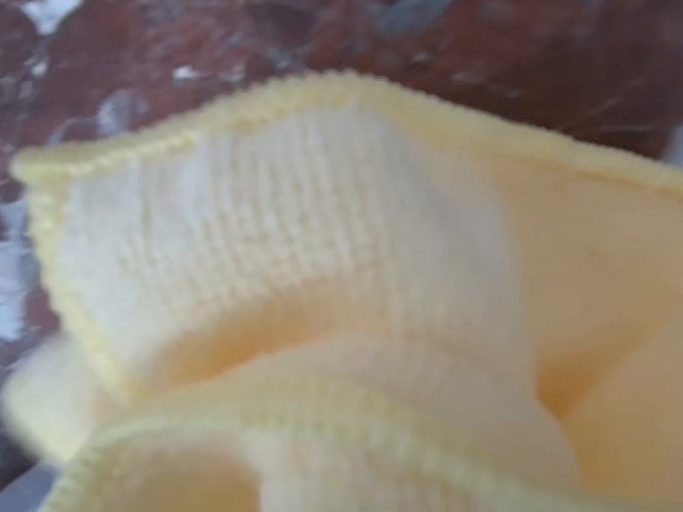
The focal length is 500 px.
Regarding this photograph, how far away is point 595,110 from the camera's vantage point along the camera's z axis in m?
0.094

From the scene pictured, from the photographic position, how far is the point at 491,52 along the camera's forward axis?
0.096 metres

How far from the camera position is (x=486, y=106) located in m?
0.099

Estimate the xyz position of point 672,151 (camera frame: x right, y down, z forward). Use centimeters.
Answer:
(6.8, -2.0, 9.2)

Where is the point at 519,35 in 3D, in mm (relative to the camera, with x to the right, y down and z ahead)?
(35, -40, 93)

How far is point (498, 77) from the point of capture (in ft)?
0.319

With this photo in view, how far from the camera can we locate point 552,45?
0.092 m

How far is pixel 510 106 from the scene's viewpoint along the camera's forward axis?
0.098m

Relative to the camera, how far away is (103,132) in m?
0.125

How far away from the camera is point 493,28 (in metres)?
0.094

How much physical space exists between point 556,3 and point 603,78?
0.054ft

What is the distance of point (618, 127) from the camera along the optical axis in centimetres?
9.4

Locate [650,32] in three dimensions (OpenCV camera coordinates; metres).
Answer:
(0.059, -0.040, 0.086)
